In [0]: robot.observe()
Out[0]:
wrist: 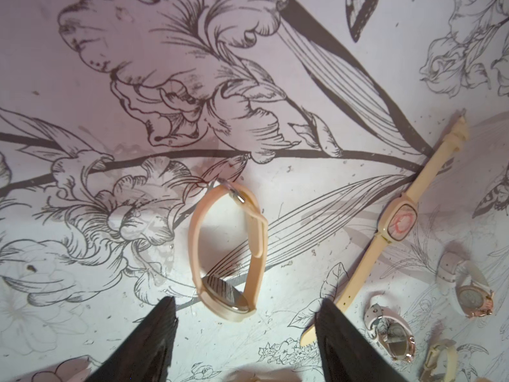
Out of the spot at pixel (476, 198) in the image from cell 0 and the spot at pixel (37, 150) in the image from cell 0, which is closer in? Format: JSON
{"answer": "spot at pixel (37, 150) in the image from cell 0"}
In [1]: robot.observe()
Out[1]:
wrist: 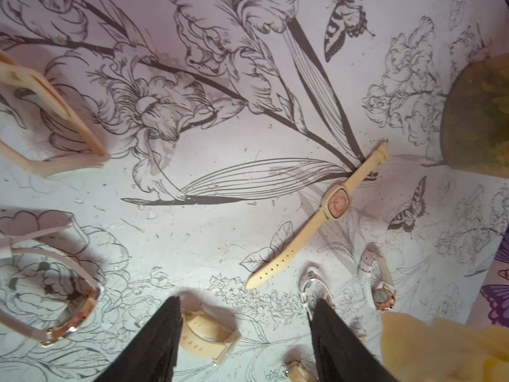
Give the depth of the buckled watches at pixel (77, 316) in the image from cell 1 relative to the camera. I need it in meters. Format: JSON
{"answer_m": 0.137}
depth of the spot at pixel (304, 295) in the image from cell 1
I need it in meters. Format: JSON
{"answer_m": 0.247}
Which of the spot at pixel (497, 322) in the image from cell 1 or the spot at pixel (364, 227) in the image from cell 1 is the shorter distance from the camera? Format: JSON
{"answer": "spot at pixel (364, 227) in the image from cell 1"}
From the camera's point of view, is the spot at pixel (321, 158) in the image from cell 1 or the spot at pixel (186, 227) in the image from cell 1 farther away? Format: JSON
{"answer": "spot at pixel (321, 158) in the image from cell 1"}
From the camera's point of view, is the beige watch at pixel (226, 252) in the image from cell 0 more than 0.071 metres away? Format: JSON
{"answer": true}
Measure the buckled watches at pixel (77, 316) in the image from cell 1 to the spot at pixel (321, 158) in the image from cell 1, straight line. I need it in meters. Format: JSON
{"answer_m": 0.231}
